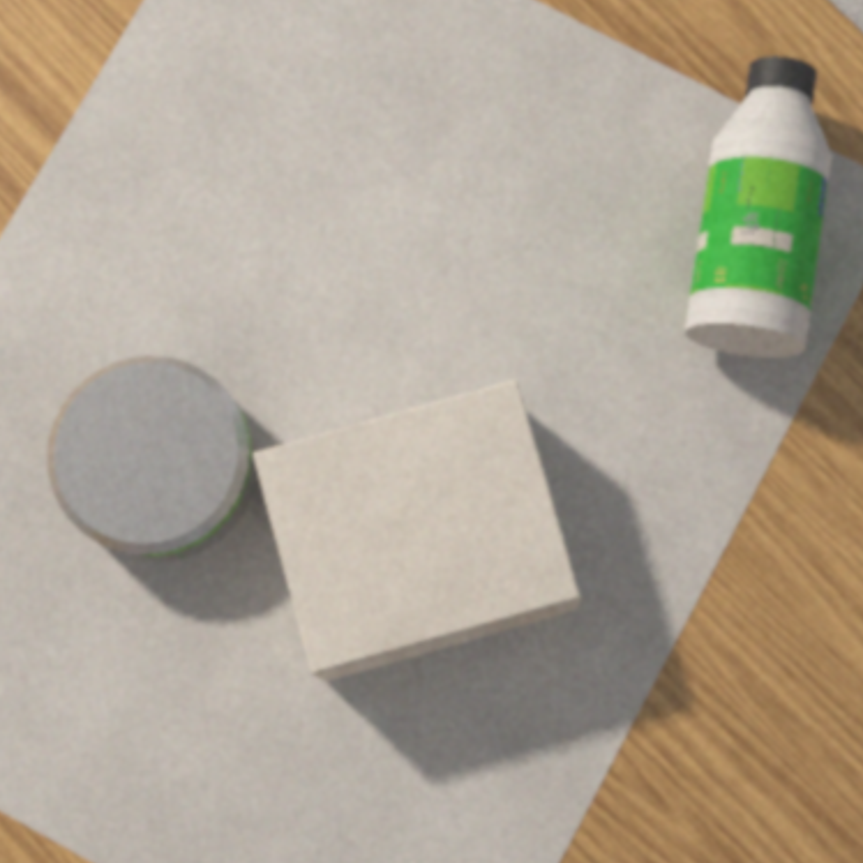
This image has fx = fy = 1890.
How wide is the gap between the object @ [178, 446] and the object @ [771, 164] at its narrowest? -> 19.1 cm
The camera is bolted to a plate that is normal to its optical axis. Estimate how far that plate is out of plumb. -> 78°
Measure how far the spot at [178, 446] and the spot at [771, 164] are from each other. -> 27.5 cm
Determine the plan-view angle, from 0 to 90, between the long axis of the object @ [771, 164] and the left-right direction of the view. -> 81°
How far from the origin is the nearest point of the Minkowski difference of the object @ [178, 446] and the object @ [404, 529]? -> 0.5 cm
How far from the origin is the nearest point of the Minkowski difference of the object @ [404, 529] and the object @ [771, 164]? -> 7.6 cm
